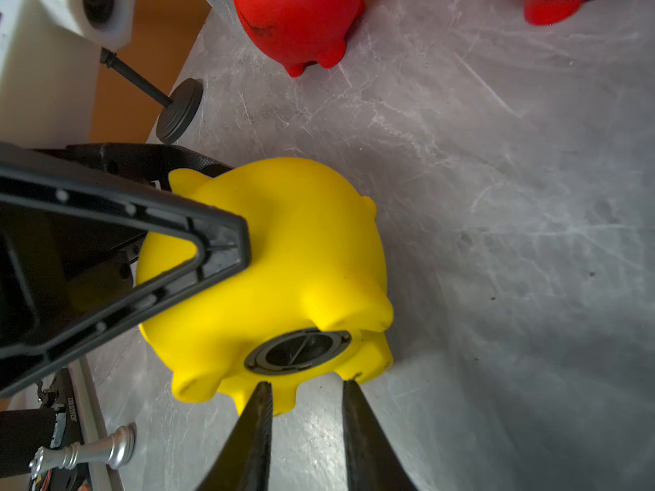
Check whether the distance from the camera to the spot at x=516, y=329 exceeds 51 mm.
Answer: yes
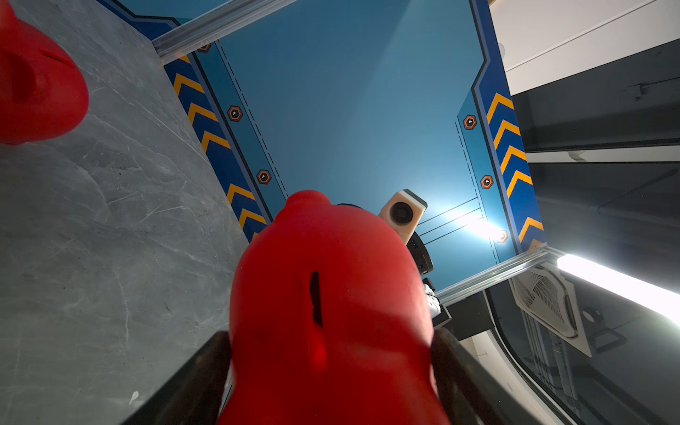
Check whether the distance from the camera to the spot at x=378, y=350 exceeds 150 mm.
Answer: no
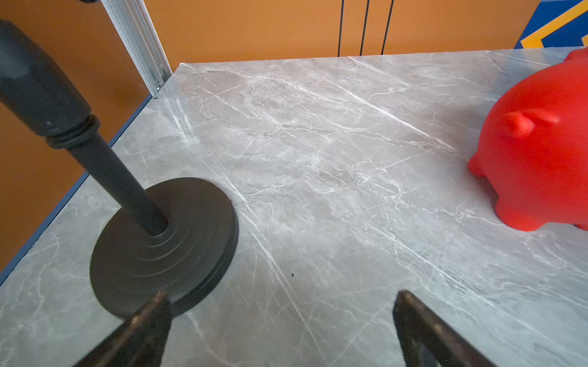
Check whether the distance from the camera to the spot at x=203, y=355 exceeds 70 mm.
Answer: yes
